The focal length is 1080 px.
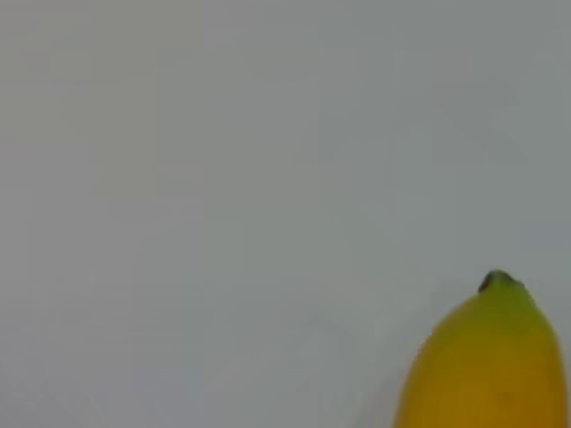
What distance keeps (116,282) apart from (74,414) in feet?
0.143

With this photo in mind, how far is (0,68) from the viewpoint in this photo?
1.218ft

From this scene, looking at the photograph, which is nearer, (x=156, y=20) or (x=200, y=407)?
(x=200, y=407)

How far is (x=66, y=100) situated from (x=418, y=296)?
14.1 centimetres

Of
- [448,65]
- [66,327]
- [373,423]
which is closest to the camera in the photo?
[373,423]

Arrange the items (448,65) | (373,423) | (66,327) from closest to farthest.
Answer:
(373,423)
(66,327)
(448,65)

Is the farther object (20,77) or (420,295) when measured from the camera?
(20,77)

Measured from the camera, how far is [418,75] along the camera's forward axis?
344mm

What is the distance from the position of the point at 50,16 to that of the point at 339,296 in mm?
171

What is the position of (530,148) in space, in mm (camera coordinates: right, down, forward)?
(70, -18, 316)

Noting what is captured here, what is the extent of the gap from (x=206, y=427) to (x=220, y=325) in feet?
0.103

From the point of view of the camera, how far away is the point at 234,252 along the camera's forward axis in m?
0.299

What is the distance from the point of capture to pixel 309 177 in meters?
0.317

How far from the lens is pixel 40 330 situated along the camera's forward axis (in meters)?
0.287

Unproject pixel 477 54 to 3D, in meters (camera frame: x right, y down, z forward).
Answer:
(0.060, -0.050, 0.348)

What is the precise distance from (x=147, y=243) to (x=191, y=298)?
0.026m

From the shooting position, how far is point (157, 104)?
34.7cm

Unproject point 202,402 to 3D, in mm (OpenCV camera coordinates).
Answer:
(-21, 47, 266)

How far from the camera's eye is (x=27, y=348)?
0.283m

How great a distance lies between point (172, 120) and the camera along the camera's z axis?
13.45 inches

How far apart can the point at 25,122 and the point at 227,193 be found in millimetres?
79

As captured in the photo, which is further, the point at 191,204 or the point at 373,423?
the point at 191,204

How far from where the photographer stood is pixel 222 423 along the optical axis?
261mm
